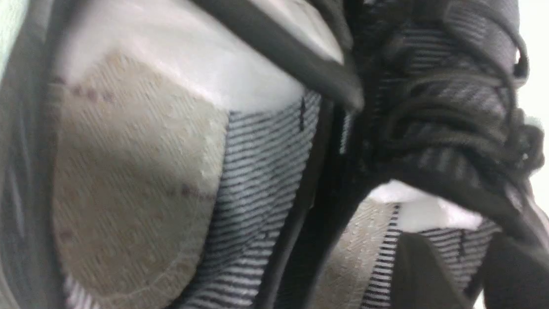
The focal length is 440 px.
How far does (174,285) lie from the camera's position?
6.24 inches

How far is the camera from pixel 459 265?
7.09 inches

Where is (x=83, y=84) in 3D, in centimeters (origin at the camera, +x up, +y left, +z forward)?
(2.3, 6.1, 14.6)

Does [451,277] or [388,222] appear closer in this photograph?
[451,277]

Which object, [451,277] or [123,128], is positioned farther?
[123,128]

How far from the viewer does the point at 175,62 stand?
152mm

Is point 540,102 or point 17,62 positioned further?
point 540,102

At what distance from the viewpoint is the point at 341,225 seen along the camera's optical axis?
0.136 meters

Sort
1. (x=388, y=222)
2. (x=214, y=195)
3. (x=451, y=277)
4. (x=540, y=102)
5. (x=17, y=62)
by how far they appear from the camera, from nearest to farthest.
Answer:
(x=451, y=277), (x=17, y=62), (x=214, y=195), (x=388, y=222), (x=540, y=102)

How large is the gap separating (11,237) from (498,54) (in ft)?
0.551

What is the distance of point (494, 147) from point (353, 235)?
8.9cm

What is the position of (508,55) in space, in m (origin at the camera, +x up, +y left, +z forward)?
(0.036, -0.084, 0.159)

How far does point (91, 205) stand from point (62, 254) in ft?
0.056

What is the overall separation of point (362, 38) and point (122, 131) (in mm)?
91

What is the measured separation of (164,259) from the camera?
160mm

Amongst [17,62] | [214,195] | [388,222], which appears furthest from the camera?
[388,222]

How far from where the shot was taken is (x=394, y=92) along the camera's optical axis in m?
0.144

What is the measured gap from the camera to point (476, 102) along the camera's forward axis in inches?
5.37

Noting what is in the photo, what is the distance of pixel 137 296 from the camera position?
154mm

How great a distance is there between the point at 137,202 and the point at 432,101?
10.3cm

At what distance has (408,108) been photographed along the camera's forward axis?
13.7cm

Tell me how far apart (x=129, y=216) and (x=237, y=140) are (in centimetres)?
4.6

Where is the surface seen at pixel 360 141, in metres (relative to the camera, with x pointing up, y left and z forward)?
(0.004, -0.028, 0.144)
